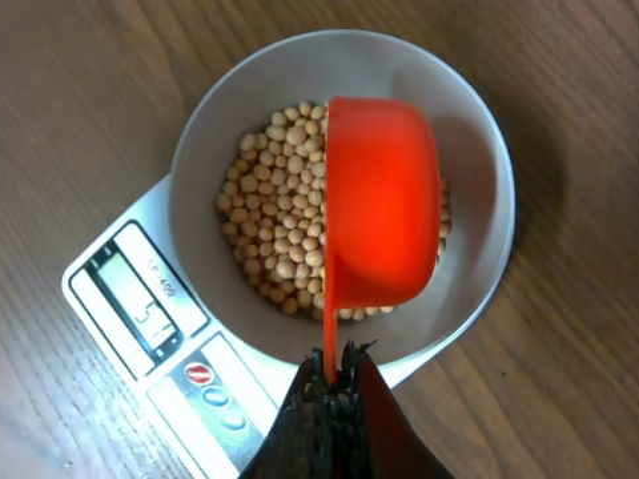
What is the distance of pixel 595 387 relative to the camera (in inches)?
8.42

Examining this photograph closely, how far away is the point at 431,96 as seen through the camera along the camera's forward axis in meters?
0.157

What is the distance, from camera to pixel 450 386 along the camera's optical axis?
0.222m

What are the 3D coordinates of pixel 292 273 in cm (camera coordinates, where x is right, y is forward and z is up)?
(-1.1, 17.8, -1.4)

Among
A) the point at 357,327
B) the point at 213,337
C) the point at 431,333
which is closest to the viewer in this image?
the point at 431,333

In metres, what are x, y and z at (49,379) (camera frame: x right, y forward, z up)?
(-0.154, 0.247, -0.080)

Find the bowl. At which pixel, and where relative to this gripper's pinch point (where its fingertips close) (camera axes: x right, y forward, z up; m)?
(477, 127), offset (0.054, 0.053, 0.073)

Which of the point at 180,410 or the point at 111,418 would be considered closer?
the point at 180,410

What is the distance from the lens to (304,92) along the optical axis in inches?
6.94

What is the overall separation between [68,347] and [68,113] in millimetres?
136

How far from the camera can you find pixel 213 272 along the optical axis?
0.546ft

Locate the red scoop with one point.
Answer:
[384, 200]

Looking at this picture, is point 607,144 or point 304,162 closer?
point 304,162

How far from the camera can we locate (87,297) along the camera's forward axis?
0.230m

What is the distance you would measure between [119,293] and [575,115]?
10.03 inches

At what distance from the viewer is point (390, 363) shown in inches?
5.64

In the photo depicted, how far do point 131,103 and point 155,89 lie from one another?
0.016 metres

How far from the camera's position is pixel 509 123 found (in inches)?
8.82

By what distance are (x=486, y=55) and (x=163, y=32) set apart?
18.1cm
